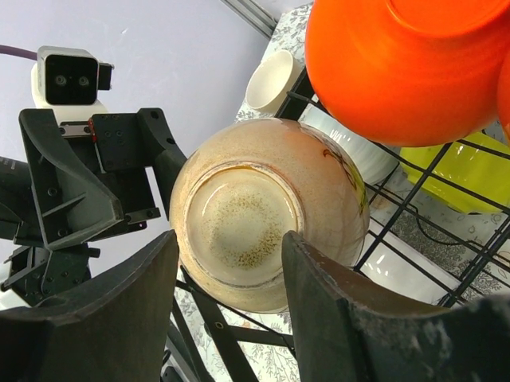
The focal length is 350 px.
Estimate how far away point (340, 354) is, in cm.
6.8
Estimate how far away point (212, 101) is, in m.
0.795
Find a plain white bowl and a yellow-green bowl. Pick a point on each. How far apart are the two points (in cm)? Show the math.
Plain white bowl: at (276, 75), depth ≈ 64.8 cm
Yellow-green bowl: at (475, 169), depth ≈ 26.1 cm
Offset in the image plane ≈ 23.0 cm
Depth offset = 64.8 - 26.1 = 38.7 cm
Distance = √(offset in the image plane² + depth offset²) = √(23.0² + 38.7²) = 45.0 cm
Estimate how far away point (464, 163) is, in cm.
26.4
